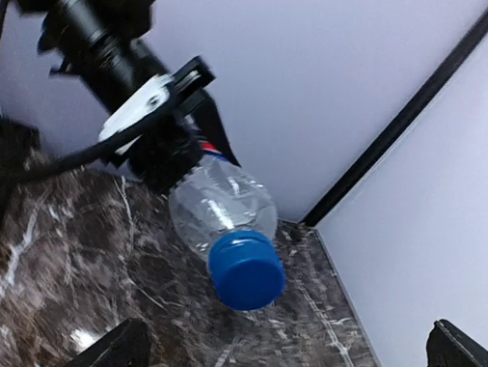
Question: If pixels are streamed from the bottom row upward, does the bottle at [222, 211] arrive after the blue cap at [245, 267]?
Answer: yes

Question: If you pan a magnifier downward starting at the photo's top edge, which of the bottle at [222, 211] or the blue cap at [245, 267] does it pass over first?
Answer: the bottle

